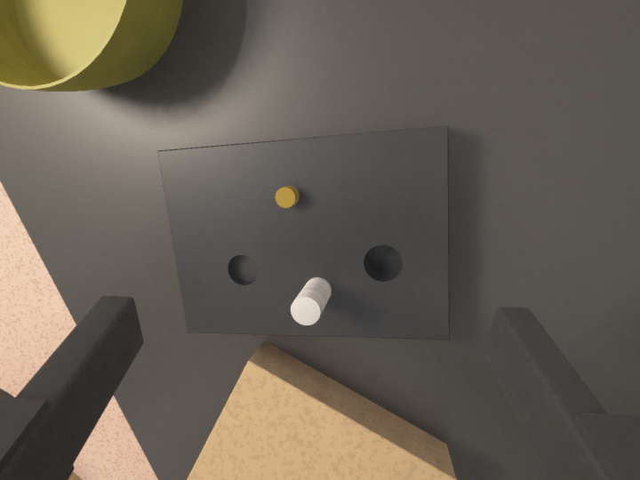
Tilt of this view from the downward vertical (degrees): 18
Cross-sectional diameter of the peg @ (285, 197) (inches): 0.4
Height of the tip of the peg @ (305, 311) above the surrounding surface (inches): 1.0
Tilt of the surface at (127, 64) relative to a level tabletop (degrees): 82
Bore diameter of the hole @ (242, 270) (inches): 0.6
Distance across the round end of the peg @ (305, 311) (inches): 0.5
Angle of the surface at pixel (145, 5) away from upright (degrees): 4
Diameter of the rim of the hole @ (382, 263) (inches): 0.7
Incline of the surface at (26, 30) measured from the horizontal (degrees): 0
